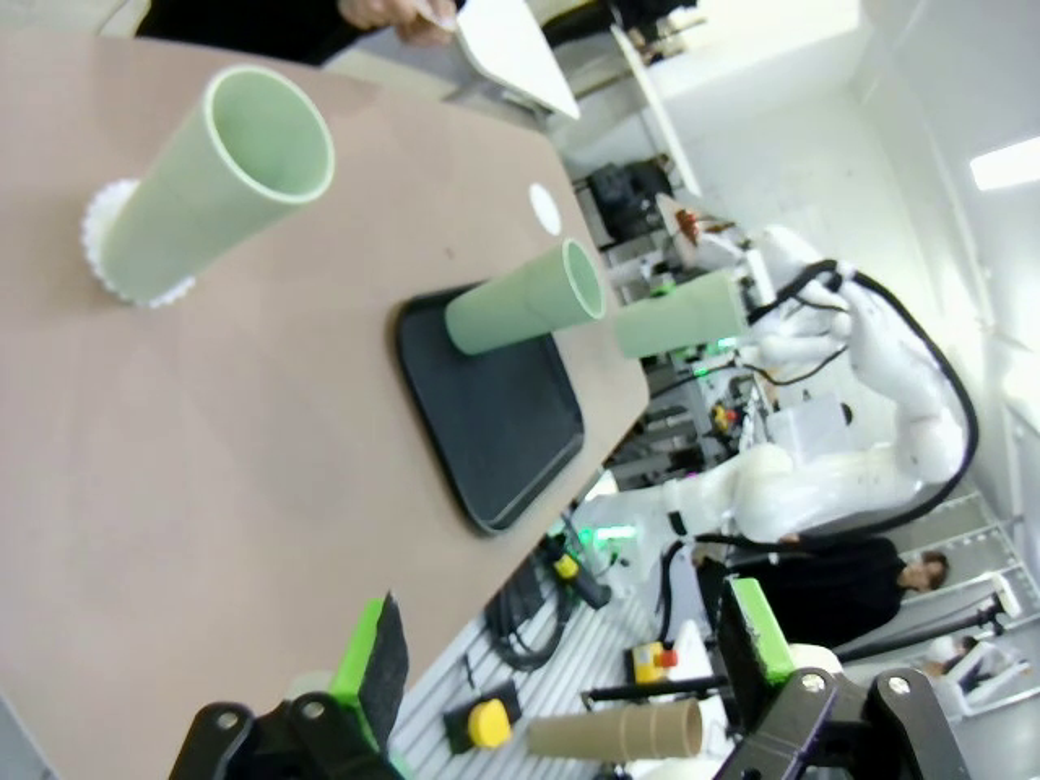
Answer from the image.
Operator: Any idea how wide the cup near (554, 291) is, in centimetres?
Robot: 6.9
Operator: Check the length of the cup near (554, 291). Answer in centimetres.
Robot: 17.3
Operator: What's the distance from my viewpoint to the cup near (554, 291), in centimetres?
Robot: 56.3
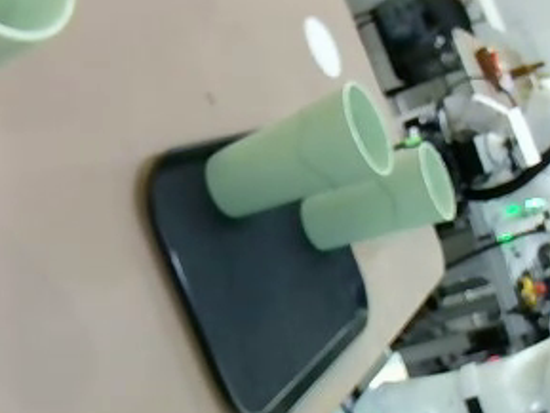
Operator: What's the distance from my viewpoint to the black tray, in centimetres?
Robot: 69.2
